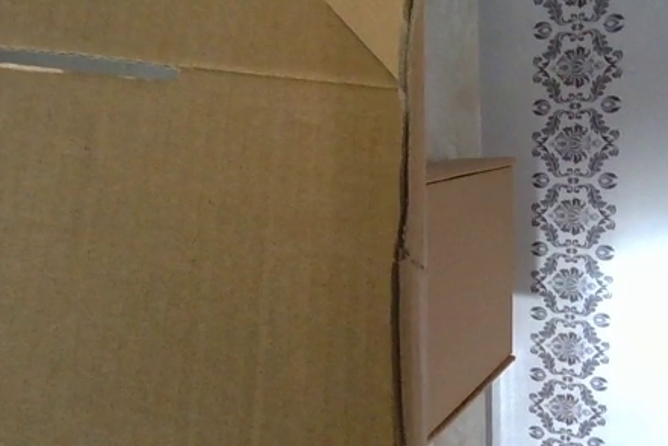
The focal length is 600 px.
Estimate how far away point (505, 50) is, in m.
0.495
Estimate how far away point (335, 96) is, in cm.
14.3
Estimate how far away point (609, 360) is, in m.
0.519
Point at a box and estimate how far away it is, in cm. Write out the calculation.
Pixel: (467, 190)
Endpoints: (470, 160), (470, 399)
Span in the image = 399 - 160 = 239 px
True span ≈ 15.3 cm
Distance = focal length × true span / span in the image = 600 × 15.3 / 239 = 38.4 cm
